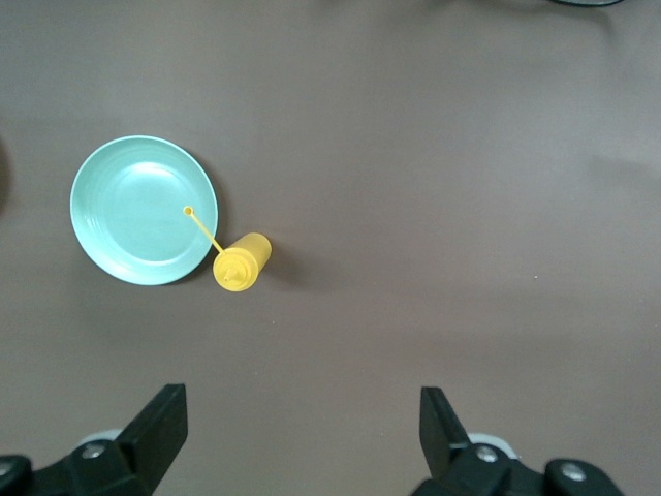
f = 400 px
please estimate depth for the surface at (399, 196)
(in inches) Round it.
Looks like 22 inches.
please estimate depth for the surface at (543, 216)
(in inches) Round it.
Looks like 22 inches.
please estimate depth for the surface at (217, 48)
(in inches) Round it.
Looks like 21 inches.
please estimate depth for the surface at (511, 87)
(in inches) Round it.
Looks like 21 inches.
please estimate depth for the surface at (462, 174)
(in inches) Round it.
Looks like 21 inches.
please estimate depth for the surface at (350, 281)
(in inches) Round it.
Looks like 22 inches.
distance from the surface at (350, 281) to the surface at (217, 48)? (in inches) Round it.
14 inches or so.
